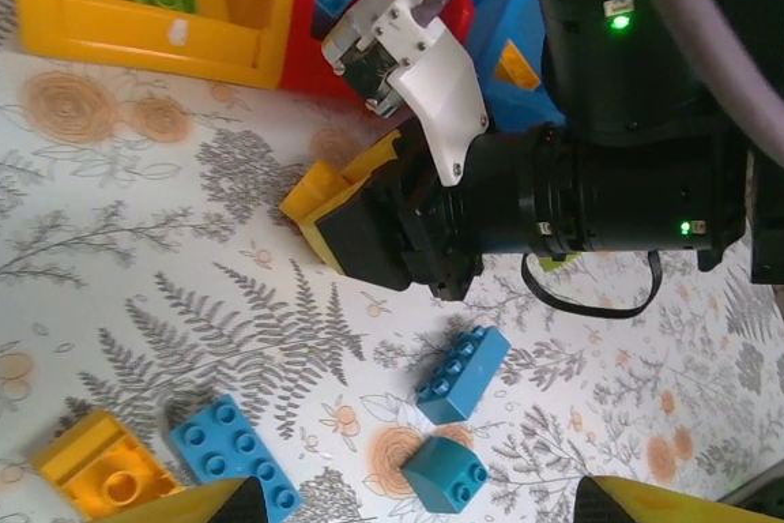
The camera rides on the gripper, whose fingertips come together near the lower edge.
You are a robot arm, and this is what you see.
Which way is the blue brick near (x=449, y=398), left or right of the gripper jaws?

Pretty sure it's right.

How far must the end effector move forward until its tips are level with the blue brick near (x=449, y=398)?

The blue brick near (x=449, y=398): 18.0 centimetres.

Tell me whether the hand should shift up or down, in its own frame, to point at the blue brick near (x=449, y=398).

You'd move down.

